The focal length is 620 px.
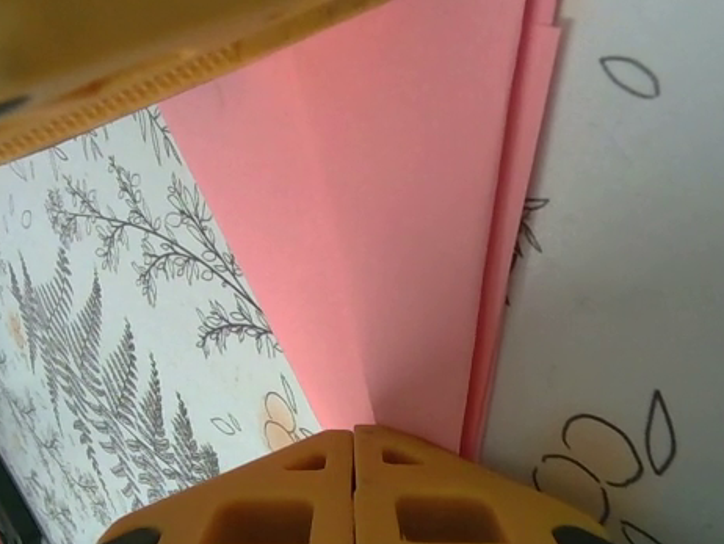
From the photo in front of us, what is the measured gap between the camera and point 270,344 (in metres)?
0.11

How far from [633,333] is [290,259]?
0.05 metres

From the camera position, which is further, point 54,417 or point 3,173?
point 54,417

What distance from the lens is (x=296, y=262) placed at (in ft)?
0.32

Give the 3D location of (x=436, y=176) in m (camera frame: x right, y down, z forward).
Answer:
(0.009, -0.011, 0.073)

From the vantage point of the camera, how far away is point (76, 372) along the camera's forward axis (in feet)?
0.68

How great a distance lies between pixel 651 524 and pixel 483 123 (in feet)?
0.15

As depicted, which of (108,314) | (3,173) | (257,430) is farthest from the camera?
(3,173)

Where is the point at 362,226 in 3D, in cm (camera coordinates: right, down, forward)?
(0.0, -0.6, 8.4)

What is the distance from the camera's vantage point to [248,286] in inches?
4.43

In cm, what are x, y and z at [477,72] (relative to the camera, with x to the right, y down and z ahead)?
(1.2, -2.1, 6.5)

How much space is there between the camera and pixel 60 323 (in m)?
0.20

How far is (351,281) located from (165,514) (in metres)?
0.04

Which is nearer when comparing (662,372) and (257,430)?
(662,372)

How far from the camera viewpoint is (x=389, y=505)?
0.230ft

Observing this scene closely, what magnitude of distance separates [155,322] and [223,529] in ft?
0.27

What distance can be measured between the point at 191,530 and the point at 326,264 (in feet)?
0.13

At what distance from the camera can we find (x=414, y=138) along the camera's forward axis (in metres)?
0.07

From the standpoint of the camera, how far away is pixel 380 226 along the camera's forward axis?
82 mm

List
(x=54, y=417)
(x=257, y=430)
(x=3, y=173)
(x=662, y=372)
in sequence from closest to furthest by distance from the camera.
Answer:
(x=662, y=372)
(x=257, y=430)
(x=3, y=173)
(x=54, y=417)

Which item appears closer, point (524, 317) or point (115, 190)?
point (524, 317)

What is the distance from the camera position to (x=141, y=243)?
14.0 cm
